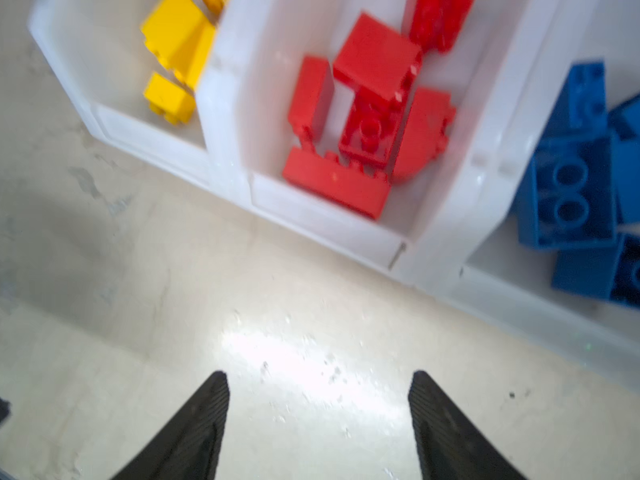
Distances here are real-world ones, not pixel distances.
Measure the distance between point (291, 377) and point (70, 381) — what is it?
0.20 metres

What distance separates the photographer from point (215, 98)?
125 millimetres

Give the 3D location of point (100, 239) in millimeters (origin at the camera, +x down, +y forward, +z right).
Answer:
(-1, 230, -188)

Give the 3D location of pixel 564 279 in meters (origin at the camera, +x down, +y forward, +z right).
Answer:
(0.020, 0.151, 0.137)

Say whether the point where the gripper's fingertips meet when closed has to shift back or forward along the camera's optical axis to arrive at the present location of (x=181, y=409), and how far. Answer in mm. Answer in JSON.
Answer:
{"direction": "back", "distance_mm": 19}

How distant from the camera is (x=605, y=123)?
128mm

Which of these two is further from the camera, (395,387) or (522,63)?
(395,387)

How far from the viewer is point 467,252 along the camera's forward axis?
0.12 m

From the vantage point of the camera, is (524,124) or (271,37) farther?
(271,37)

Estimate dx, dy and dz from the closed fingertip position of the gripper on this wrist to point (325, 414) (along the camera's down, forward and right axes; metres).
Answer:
(0.066, 0.097, 0.004)

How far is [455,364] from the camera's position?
17.8cm

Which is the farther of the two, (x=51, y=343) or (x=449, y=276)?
(x=51, y=343)

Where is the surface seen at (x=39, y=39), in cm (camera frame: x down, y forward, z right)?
(-10.5, 15.0, -15.8)

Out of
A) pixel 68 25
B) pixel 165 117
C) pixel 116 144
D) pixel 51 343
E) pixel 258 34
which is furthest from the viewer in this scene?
pixel 51 343

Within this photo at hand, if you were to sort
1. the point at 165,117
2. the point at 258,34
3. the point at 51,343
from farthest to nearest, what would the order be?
the point at 51,343 → the point at 165,117 → the point at 258,34

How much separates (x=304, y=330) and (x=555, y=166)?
169 mm

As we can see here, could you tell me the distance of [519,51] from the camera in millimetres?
103

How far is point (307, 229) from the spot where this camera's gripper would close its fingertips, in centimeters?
8.4

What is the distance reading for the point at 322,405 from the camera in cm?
19.3

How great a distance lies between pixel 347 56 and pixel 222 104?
76 mm

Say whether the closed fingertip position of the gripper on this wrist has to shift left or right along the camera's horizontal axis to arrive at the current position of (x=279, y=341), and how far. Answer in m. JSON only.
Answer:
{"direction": "left", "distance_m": 0.031}

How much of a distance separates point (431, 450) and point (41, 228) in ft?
1.09

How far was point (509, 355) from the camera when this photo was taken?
6.79 inches

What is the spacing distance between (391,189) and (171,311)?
0.626 feet

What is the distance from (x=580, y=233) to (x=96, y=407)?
0.36 metres

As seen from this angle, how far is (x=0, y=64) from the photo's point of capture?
0.833 feet

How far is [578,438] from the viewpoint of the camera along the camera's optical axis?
165 mm
